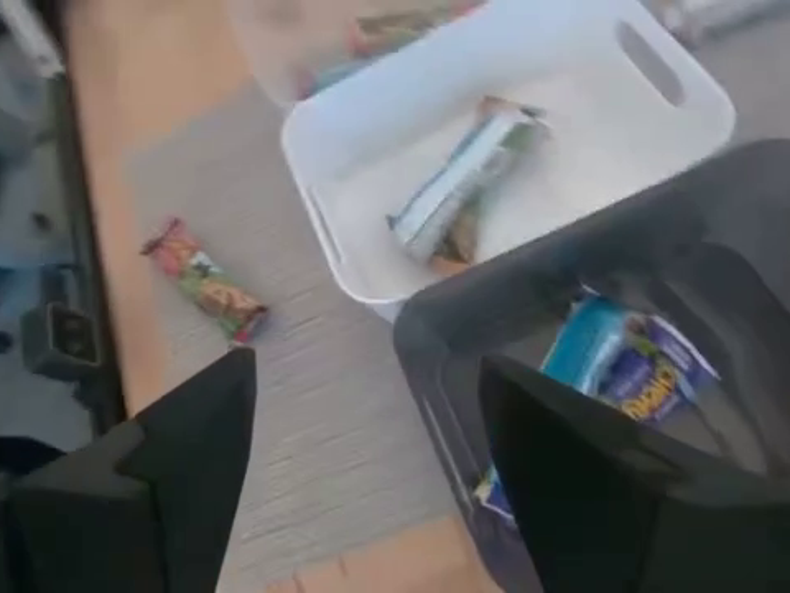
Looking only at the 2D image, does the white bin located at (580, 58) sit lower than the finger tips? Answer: No.
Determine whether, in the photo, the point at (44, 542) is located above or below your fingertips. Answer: Below.
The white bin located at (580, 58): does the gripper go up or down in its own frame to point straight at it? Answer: Up.
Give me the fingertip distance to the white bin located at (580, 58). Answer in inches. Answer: Roughly 12.9 inches.
